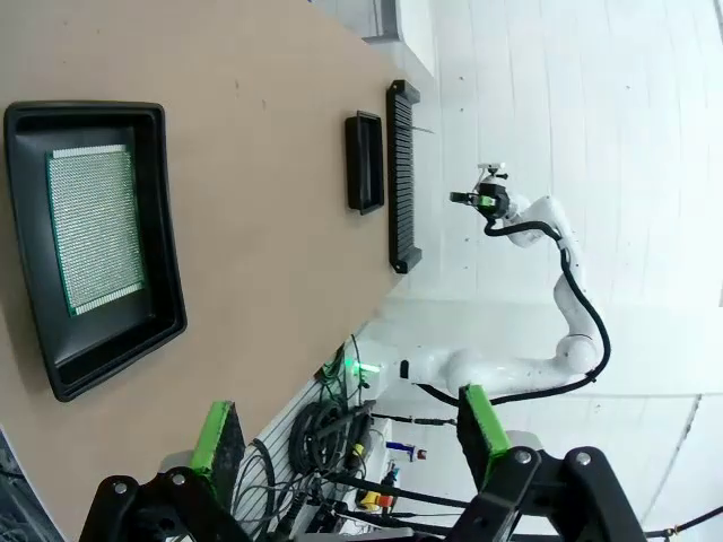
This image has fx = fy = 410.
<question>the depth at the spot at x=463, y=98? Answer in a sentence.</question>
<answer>The camera is separated from the spot at x=463, y=98 by 1.97 m.</answer>
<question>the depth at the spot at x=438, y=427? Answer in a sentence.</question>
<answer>The camera is separated from the spot at x=438, y=427 by 2.43 m.</answer>
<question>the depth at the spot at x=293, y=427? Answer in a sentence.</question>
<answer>The camera is separated from the spot at x=293, y=427 by 0.88 m.</answer>
